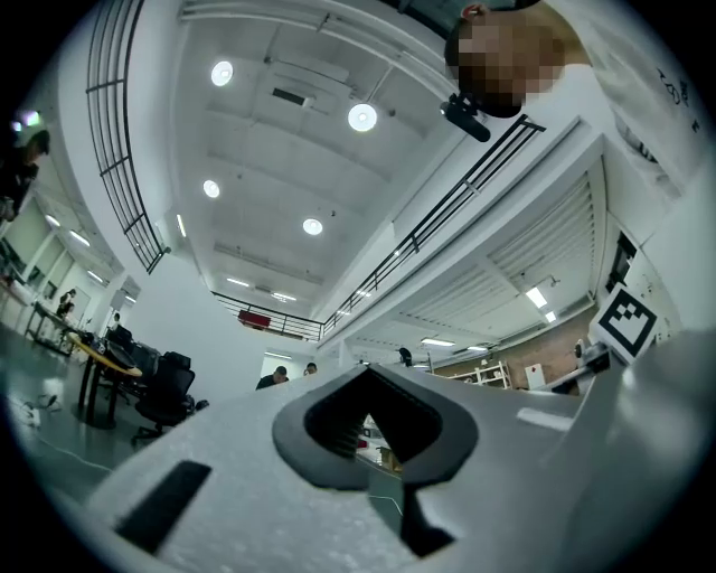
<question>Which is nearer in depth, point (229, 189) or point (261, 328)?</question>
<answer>Point (229, 189).</answer>
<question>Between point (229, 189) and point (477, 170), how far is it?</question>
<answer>Approximately 6.42 metres.</answer>
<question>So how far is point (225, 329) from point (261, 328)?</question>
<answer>Approximately 2.09 metres.</answer>
